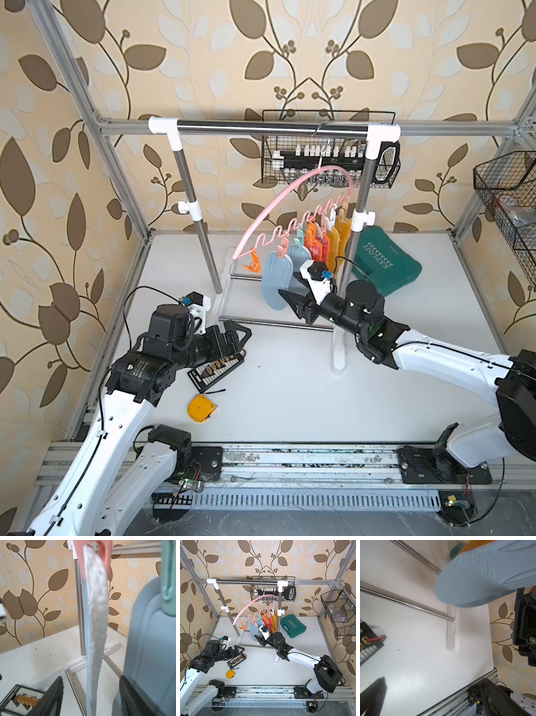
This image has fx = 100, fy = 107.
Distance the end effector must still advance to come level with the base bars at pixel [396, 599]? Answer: 223 mm
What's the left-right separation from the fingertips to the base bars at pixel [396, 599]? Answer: left: 106 mm
